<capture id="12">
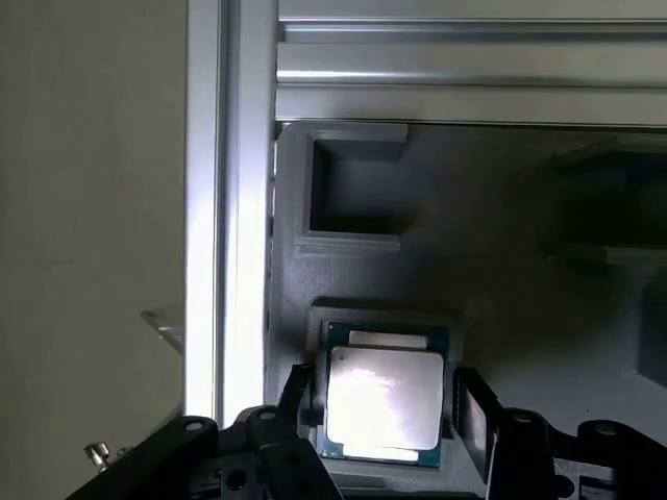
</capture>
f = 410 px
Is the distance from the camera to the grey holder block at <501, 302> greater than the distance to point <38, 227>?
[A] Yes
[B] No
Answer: B
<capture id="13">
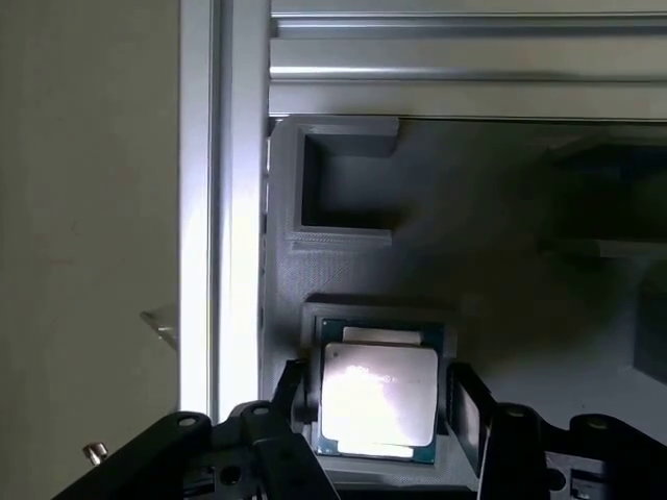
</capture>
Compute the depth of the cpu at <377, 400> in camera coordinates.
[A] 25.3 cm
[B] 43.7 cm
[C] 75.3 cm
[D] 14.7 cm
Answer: D
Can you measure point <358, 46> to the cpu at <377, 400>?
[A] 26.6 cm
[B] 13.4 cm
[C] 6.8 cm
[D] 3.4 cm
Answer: B
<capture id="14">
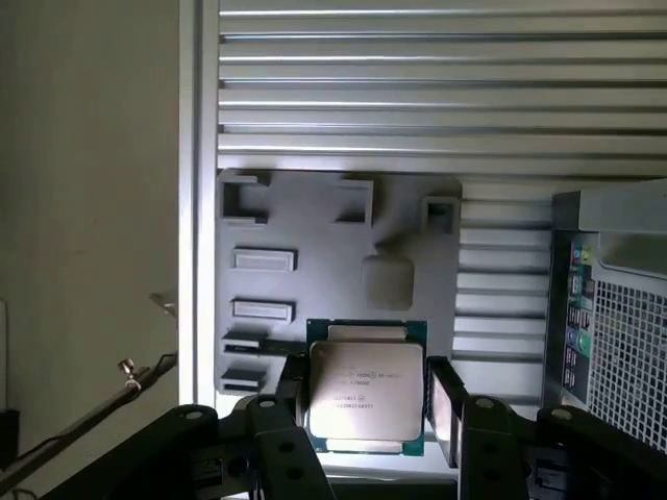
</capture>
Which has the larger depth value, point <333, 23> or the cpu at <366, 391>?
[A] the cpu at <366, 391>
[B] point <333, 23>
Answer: B
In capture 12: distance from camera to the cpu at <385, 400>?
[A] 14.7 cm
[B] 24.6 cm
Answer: A
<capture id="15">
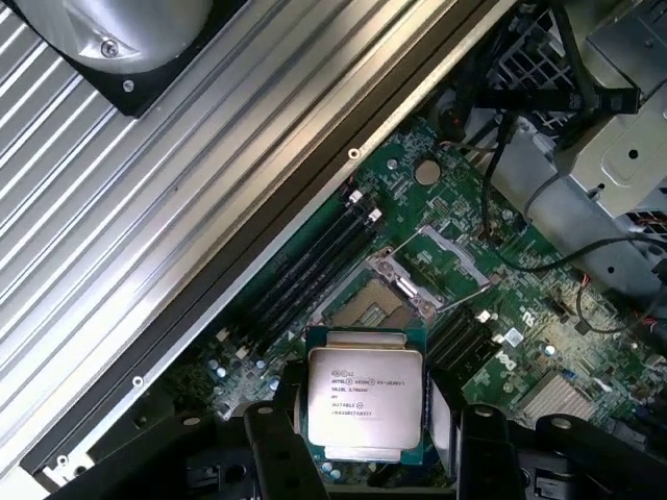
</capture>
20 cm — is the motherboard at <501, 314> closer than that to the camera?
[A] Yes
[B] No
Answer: B
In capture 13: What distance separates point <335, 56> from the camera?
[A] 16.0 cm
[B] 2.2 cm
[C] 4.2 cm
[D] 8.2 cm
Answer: A
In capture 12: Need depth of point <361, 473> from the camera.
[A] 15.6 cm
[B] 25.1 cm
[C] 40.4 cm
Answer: A
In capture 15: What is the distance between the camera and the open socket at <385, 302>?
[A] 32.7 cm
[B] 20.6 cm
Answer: A
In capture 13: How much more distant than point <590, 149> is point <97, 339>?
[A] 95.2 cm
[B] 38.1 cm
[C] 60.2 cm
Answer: A
